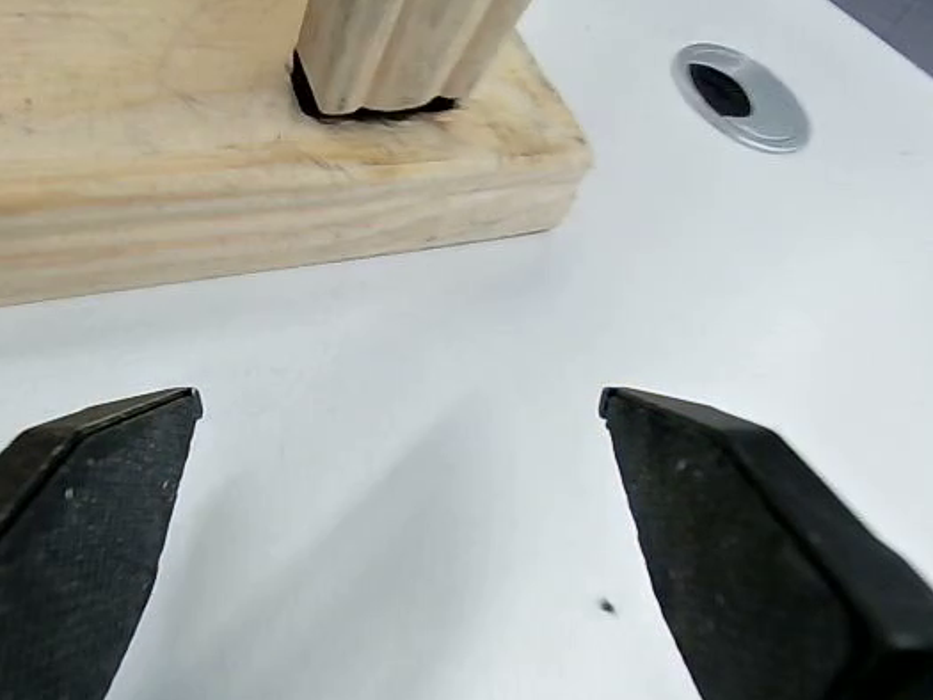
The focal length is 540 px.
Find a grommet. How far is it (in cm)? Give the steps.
Pixel: (743, 95)
Edge pixels: (683, 49), (801, 147)
Size in pixels = √((801 - 683)² + (147 - 49)²) = 153 px
Physical size ≈ 6.6 cm
Distance = focal length · physical size / size in pixels = 540 · 6.6 / 153 = 23.3 cm
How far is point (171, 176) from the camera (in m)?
0.12
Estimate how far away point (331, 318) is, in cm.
14.0
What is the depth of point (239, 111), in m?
0.13
